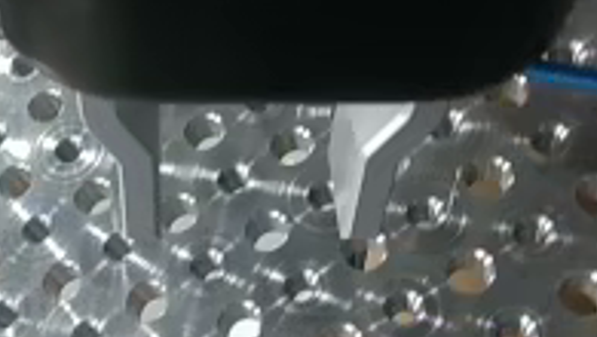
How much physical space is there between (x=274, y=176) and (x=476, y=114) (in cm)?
4.3

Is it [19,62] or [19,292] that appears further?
[19,62]

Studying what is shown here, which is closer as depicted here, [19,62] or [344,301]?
[344,301]

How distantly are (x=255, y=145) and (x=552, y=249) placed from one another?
6.3cm

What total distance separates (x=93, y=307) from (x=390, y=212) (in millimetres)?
64

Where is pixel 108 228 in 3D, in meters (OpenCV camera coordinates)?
(-0.041, 0.013, 0.198)

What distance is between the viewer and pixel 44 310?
0.191 m

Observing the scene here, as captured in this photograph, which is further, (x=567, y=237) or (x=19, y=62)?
(x=19, y=62)

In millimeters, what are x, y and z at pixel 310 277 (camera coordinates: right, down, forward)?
(2, 22, 187)

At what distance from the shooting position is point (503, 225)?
18.6 cm

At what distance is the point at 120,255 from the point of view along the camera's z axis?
194 millimetres

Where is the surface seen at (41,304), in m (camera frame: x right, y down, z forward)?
(-0.054, 0.029, 0.191)

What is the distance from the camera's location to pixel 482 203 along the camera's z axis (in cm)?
18.9

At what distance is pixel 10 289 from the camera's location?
0.194 metres

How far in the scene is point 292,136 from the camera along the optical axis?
0.661 feet

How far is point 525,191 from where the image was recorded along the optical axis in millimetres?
189

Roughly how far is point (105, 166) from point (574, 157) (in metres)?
0.097

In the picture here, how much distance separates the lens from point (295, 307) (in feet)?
0.604

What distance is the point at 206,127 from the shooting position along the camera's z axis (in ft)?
0.674

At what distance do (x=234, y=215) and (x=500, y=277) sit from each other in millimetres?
54

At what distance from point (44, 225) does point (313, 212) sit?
0.059 meters
